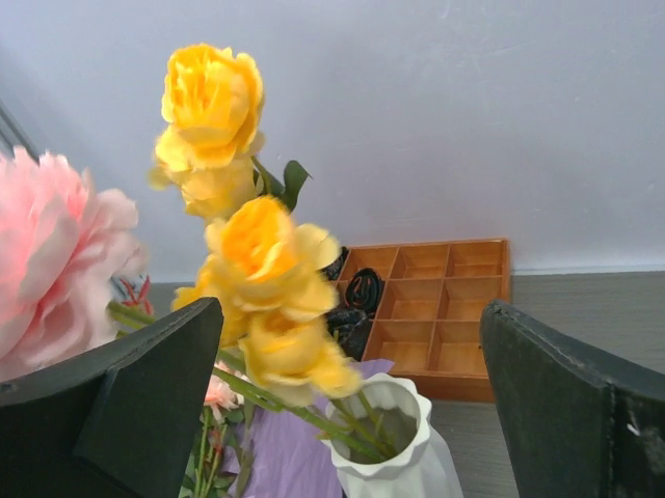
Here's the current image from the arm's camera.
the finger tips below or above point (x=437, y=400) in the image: above
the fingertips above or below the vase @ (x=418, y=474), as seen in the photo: above
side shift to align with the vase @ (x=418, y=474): right by 1.6 inches
